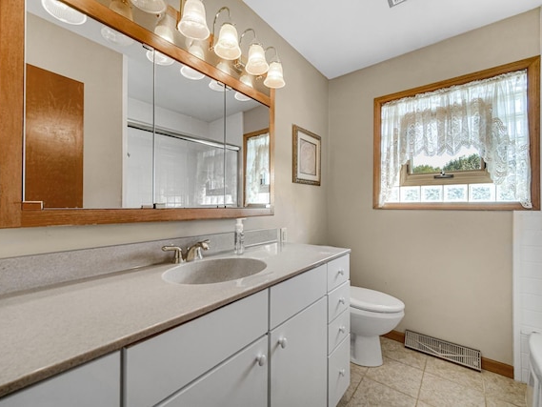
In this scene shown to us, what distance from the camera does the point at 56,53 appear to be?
2.71 ft

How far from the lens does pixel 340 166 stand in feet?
7.89

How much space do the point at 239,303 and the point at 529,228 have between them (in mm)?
1945

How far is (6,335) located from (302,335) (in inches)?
36.9

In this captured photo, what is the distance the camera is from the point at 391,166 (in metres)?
2.11

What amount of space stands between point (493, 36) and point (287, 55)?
1446mm

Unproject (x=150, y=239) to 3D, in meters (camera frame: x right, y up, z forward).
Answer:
(-0.55, -0.16, 1.11)

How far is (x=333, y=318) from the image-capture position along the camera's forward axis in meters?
1.33

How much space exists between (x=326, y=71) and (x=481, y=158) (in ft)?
4.85

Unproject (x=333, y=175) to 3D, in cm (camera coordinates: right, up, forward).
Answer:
(62, 27, 245)

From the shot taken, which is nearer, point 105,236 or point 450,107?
point 105,236

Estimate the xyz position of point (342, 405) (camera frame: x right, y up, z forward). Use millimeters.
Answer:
(414, -1175, 1438)

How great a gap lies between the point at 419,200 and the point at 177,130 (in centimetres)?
193

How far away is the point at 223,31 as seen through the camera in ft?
4.19

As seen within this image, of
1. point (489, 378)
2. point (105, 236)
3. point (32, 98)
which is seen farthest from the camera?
point (489, 378)

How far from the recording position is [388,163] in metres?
2.14

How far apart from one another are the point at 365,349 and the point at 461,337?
72 cm

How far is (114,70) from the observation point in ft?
3.20

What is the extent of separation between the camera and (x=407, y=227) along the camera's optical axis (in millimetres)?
2056

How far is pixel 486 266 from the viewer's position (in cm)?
175

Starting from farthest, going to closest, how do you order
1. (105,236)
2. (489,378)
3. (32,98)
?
(489,378) > (105,236) > (32,98)

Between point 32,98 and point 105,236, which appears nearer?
point 32,98
